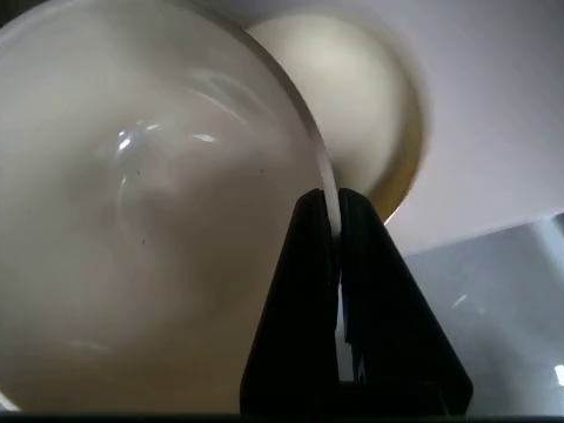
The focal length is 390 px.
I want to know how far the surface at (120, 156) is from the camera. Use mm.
roughly 176 mm

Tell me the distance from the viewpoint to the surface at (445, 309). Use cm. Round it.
roughly 55 cm

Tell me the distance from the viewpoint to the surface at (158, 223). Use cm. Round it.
roughly 18 cm

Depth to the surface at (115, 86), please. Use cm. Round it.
roughly 16 cm

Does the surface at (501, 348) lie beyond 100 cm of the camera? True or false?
false

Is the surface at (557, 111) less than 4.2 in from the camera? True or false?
false

